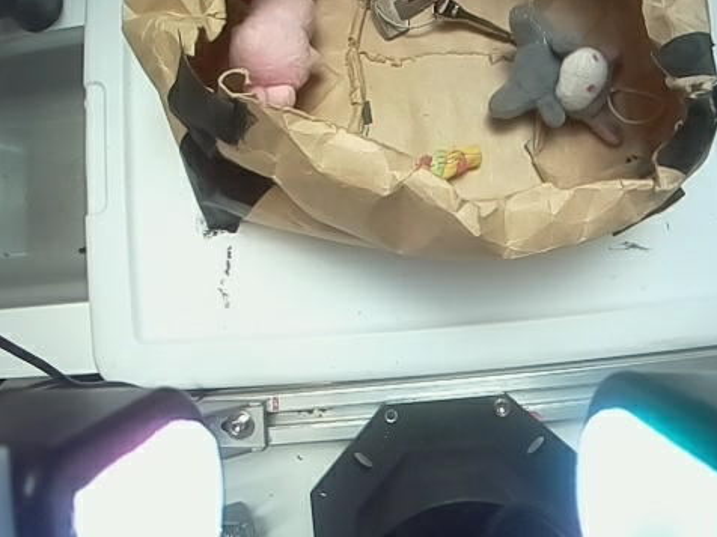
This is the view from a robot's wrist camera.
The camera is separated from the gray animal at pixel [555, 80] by 0.256 metres.
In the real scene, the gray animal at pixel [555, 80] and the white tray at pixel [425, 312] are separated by 0.149 metres, point to point.
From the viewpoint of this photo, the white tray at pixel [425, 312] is 0.295 metres away.
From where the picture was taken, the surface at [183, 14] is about 0.208 metres away.
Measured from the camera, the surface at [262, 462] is 0.301 metres away.
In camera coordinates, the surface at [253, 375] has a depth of 0.302 metres.
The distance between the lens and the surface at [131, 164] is 0.314 metres.
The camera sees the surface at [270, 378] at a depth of 0.301 metres.
